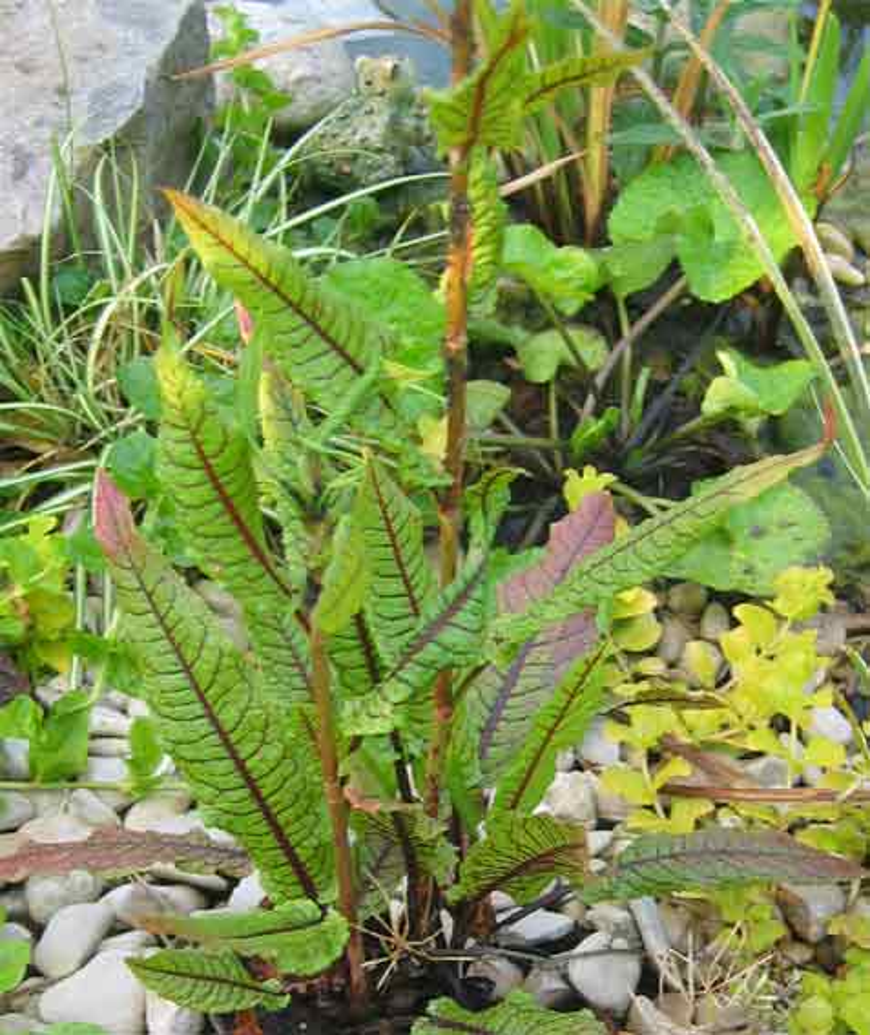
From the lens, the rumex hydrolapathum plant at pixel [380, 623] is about 80.2 cm away.
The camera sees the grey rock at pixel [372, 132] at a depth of 168.1 cm.
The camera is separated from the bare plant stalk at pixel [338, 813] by 80.0 cm.
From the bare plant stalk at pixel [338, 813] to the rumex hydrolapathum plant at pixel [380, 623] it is 7.6 cm.
